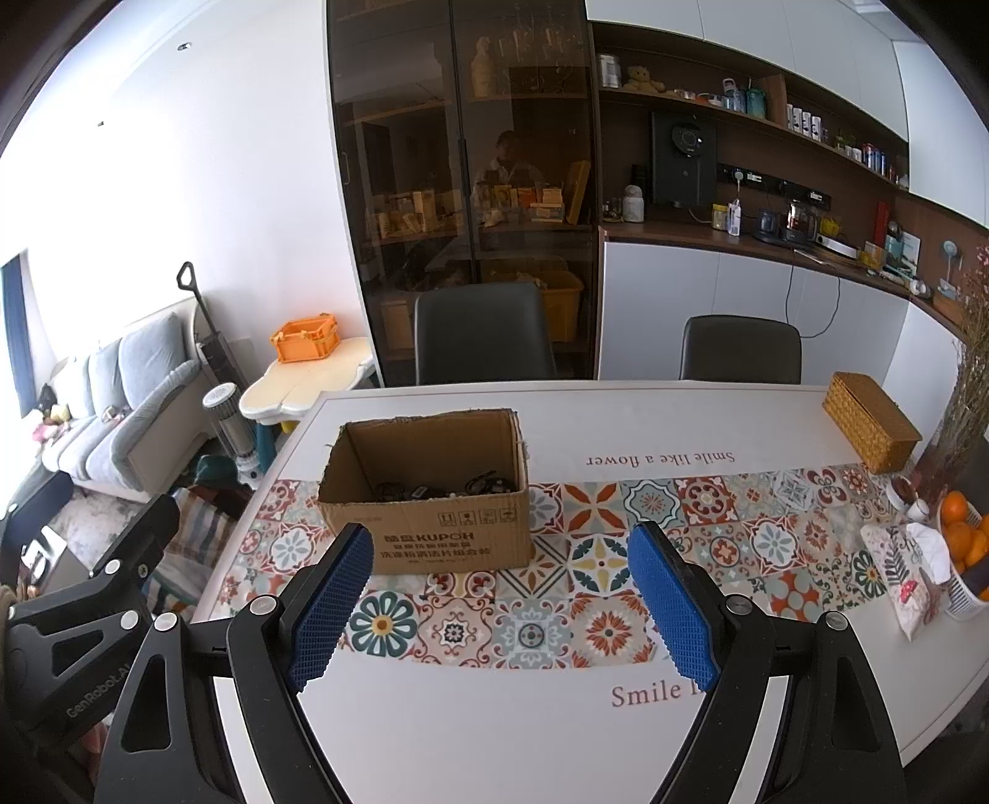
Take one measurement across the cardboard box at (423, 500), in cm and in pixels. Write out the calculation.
Physical size ≈ 20.3 cm
Edges: (416, 417), (430, 572)
Apparent size = √((430 − 416)² + (572 − 417)²) = 156 px
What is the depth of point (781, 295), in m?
1.02
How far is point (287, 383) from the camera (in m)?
1.44
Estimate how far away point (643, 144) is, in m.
1.11
